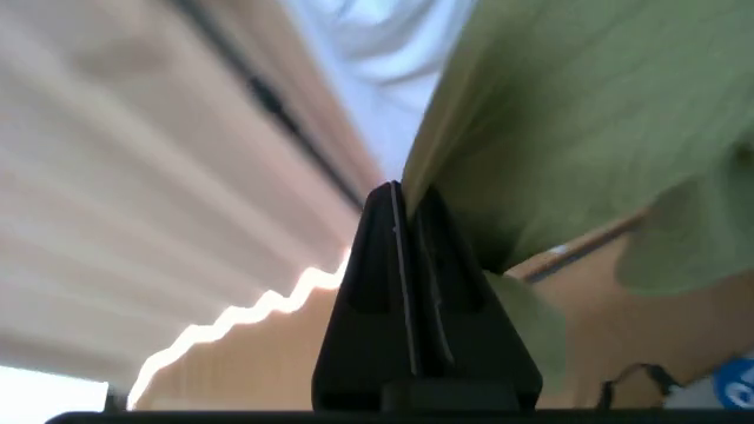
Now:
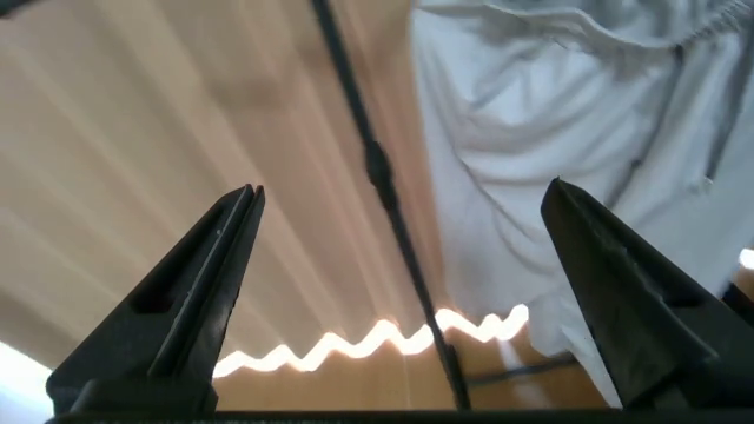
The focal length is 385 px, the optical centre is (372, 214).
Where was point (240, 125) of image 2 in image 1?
[133, 94]
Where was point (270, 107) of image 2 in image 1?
[155, 67]
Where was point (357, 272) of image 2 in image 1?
[308, 207]
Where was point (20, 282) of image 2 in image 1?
out of view
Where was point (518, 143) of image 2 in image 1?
[394, 38]
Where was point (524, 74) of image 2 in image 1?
out of view
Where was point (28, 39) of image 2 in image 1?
out of view
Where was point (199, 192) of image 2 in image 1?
[120, 174]
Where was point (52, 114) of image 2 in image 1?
out of view
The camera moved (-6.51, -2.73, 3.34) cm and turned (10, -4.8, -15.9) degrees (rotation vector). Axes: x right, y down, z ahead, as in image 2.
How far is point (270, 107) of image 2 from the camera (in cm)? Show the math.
Same point in image 1: (155, 67)
Lens distortion: small
With the camera's turn undone = (155, 67) rotated by (-10, 4.8, 15.9) degrees = (241, 99)
Shift in x = 241 - 270 = -29 px
Pixels from centre = 241 - 372 = -131 px
Depth = (focal length * move right - pixels from centre * move ahead) / shift = (385 * (-6.51) - (-131) * 3.34) / (-29) = (-2506.35 - (-437.54)) / (-29) = -2068.81 / (-29) = 71.3 cm
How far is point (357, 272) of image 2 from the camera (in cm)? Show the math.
Same point in image 1: (308, 207)
Lens distortion: small
With the camera's turn undone = (308, 207) rotated by (-10, 4.8, 15.9) degrees = (335, 261)
Shift in x = 335 - 357 = -22 px
Pixels from centre = 335 - 372 = -37 px
Depth = (focal length * move right - pixels from centre * move ahead) / shift = (385 * (-6.51) - (-37) * 3.34) / (-22) = (-2506.35 - (-123.58)) / (-22) = -2382.77 / (-22) = 108.3 cm
